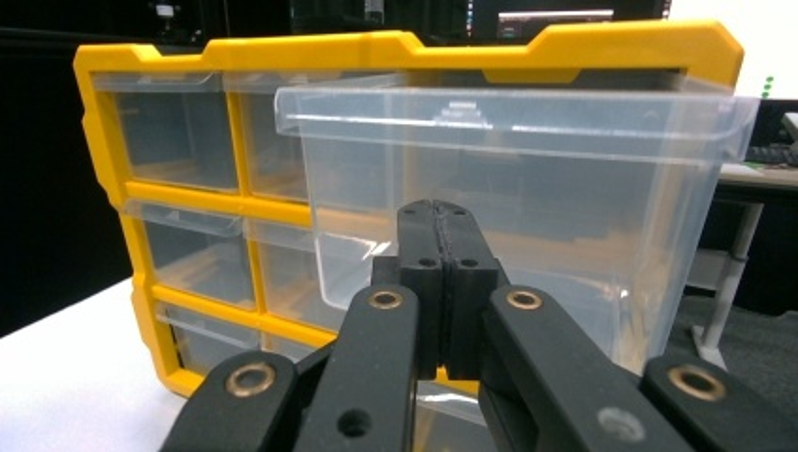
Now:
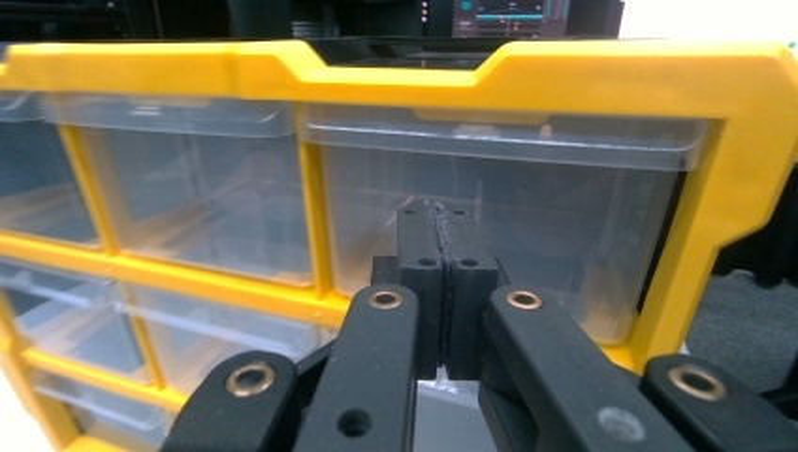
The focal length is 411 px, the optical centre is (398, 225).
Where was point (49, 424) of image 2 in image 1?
[161, 353]
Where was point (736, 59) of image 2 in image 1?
[690, 29]
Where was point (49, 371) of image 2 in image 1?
[171, 304]
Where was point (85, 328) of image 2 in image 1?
[208, 263]
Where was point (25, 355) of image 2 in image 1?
[154, 289]
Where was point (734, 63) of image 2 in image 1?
[689, 31]
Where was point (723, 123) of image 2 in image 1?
[686, 70]
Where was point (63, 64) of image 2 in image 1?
[244, 51]
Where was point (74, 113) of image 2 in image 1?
[244, 85]
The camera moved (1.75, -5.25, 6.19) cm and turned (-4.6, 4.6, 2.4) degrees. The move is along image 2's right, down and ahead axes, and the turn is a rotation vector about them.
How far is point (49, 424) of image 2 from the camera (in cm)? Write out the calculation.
In image 1: (161, 353)
Lens distortion: small
Corrected for the turn = (161, 353) rotated by (4.6, -4.6, -2.4) degrees = (126, 334)
Shift in y = 334 - 424 = -90 px
Pixels from centre = 334 - 225 = 109 px
Depth = (focal length * move down - pixels from centre * move ahead) / shift = (411 * (-5.25) - 109 * 6.19) / (-90) = (-2157.75 - 674.71) / (-90) = -2832.46 / (-90) = 31.5 cm
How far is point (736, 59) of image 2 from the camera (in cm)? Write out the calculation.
In image 1: (690, 29)
Lens distortion: small
Corrected for the turn = (690, 29) rotated by (4.6, -4.6, -2.4) degrees = (645, -13)
Shift in x = 645 - 736 = -91 px
Pixels from centre = 645 - 398 = 247 px
Depth = (focal length * move right - pixels from centre * move ahead) / shift = (411 * 1.75 - 247 * 6.19) / (-91) = (719.25 - 1528.93) / (-91) = -809.68 / (-91) = 8.9 cm
